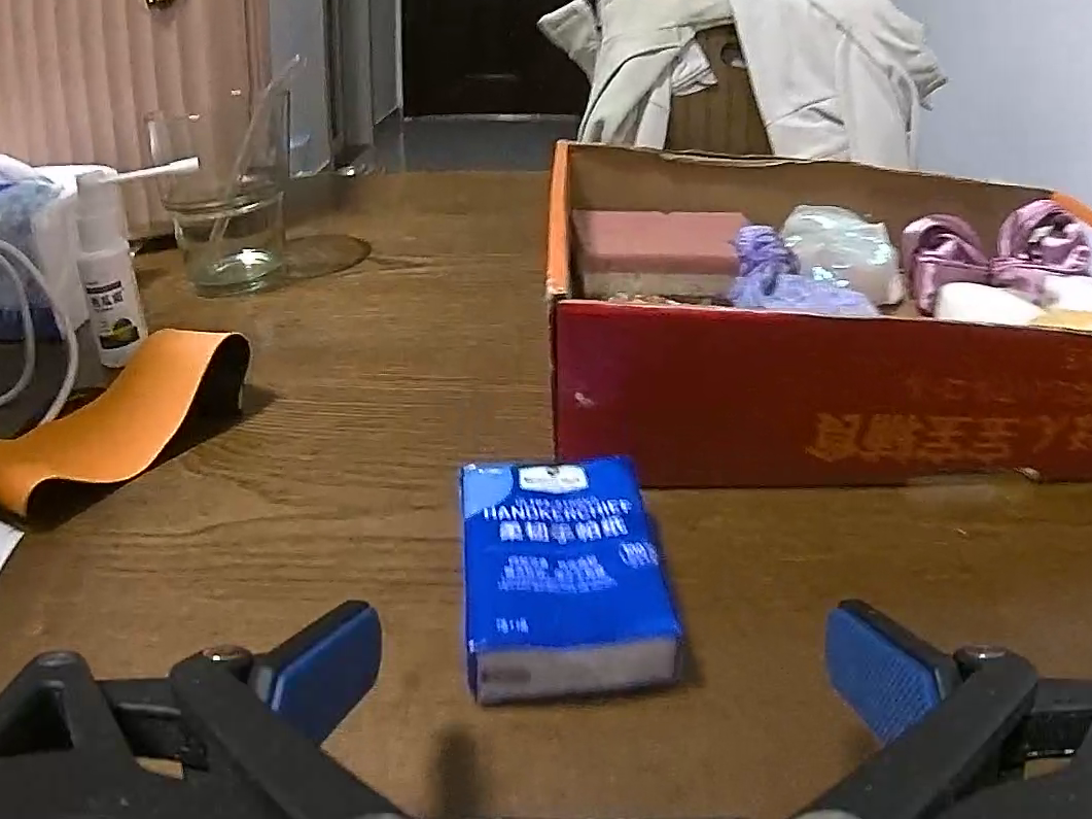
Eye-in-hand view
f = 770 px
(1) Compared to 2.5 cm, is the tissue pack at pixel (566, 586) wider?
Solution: yep
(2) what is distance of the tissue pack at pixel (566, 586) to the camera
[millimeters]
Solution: ~192 mm
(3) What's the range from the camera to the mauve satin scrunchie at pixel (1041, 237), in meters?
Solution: ~0.397 m
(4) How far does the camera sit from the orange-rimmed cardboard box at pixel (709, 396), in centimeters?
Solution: ~24.3 cm
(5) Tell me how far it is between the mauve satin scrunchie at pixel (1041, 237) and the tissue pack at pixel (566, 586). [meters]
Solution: ~0.370 m
